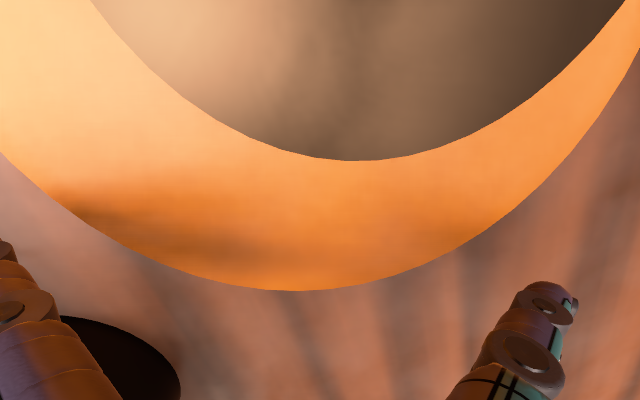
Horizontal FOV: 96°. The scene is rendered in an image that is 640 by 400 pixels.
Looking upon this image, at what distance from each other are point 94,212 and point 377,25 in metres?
0.089

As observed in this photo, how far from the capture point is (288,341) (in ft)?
0.453

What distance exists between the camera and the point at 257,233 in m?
0.085

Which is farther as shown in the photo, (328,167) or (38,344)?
(328,167)

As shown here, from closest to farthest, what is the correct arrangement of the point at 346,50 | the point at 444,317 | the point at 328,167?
the point at 346,50, the point at 328,167, the point at 444,317

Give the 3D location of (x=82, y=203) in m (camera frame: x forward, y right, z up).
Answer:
(0.077, -0.063, -0.001)

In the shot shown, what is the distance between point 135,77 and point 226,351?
0.122 m

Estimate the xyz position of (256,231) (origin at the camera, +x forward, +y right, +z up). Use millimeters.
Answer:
(84, -18, -9)

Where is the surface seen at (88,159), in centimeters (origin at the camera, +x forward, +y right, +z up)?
(7.1, -5.7, 1.0)

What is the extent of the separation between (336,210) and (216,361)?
0.352 ft

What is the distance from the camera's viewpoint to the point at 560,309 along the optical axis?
2.85 inches

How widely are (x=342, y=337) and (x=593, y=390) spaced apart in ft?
0.576

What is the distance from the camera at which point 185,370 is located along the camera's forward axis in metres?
0.140

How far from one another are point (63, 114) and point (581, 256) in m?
0.195

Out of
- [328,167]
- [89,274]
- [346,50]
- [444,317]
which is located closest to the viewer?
[346,50]

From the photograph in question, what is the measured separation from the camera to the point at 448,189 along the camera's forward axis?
0.277 feet

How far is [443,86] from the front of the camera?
0.023m

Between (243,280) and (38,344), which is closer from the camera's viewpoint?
(38,344)

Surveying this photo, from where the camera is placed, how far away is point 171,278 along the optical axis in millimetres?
116

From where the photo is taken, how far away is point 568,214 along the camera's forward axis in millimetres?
122

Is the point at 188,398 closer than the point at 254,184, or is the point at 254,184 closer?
the point at 254,184

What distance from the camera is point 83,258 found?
10.9 cm

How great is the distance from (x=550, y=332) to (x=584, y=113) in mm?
59
